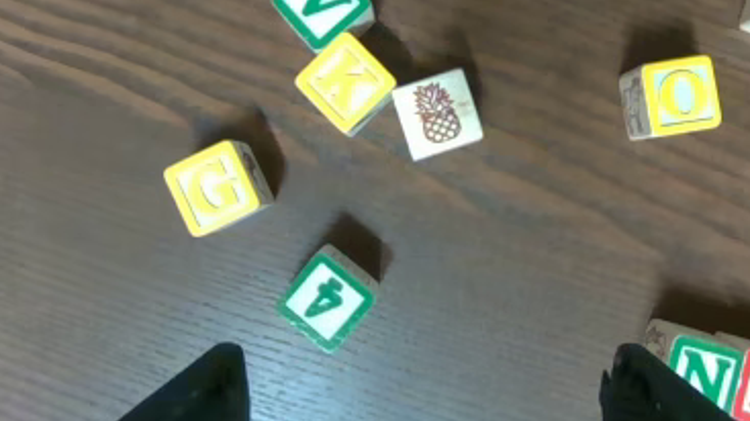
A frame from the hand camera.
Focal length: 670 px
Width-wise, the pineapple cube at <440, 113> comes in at 0.031 m.
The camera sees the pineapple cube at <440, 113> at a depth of 0.266 m.
